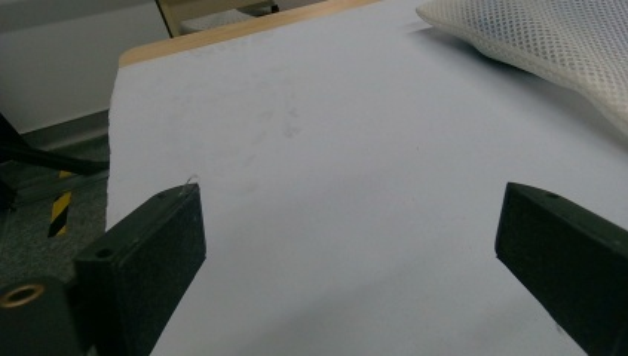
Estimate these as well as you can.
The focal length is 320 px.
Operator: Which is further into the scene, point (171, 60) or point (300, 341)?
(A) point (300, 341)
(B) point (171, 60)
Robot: (B)
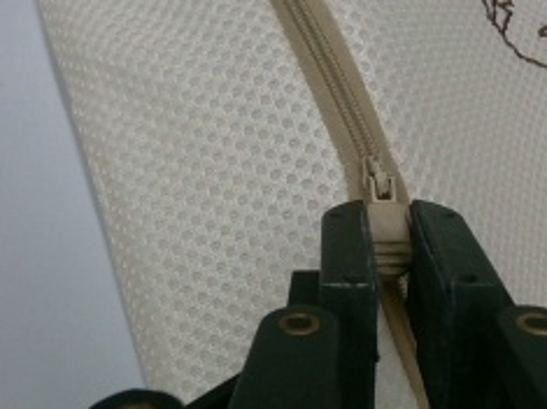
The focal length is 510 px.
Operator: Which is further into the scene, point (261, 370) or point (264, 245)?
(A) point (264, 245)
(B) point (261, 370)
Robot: (A)
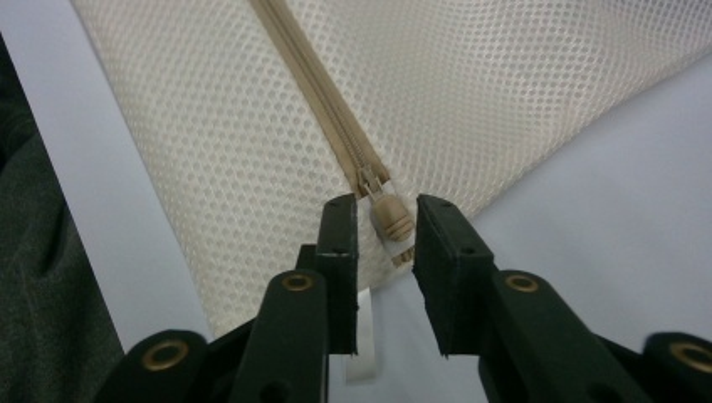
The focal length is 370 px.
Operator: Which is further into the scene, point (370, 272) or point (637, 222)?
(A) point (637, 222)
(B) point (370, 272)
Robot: (A)
